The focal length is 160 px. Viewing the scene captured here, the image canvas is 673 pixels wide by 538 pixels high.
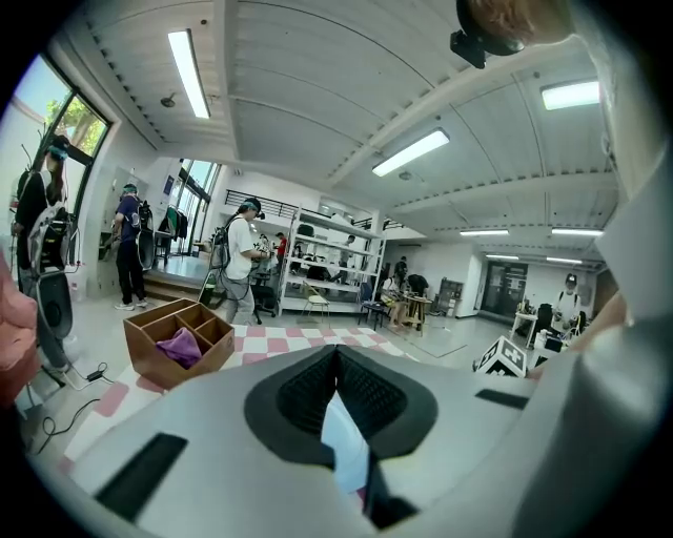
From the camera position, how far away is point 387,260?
5530 mm

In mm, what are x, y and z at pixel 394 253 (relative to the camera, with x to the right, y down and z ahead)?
(2169, -481, 5520)

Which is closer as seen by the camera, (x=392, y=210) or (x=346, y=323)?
(x=346, y=323)

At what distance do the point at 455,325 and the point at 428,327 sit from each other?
47.42 inches

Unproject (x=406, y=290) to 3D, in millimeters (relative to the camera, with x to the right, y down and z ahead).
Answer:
(1577, 522, 3303)

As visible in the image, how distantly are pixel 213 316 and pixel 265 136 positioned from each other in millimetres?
2826

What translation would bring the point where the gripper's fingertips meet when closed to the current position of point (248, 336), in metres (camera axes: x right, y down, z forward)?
(-0.286, 0.172, 0.340)

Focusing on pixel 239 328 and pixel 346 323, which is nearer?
pixel 239 328

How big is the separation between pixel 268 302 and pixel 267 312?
7.45 inches

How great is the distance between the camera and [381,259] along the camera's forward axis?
349.3 cm

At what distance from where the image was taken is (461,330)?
331.3cm

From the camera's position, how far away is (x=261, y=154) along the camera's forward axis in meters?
2.456

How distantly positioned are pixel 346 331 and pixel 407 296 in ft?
9.155

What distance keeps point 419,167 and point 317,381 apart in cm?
303.1

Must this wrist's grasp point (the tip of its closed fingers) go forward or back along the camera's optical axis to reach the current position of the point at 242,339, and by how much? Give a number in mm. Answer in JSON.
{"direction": "forward", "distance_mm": 311}

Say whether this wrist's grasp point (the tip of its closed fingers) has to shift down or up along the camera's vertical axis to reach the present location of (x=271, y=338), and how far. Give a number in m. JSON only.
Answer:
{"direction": "down", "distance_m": 0.184}

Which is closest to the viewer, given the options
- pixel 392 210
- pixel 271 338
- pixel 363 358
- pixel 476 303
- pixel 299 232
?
pixel 363 358

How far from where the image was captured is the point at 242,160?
96.02 inches

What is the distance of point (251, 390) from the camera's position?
48 mm

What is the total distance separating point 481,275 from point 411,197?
4.248 metres

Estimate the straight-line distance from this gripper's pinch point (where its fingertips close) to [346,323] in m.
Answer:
2.937

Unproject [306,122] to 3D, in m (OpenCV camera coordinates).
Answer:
(-0.379, -1.937, 1.663)

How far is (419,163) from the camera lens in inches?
81.23

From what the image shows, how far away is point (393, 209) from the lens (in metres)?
3.809

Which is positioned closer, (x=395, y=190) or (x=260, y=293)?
(x=260, y=293)

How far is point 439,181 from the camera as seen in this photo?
2.355 m

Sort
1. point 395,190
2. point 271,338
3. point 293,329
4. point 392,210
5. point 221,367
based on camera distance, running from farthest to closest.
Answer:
point 392,210 > point 395,190 > point 293,329 > point 271,338 > point 221,367
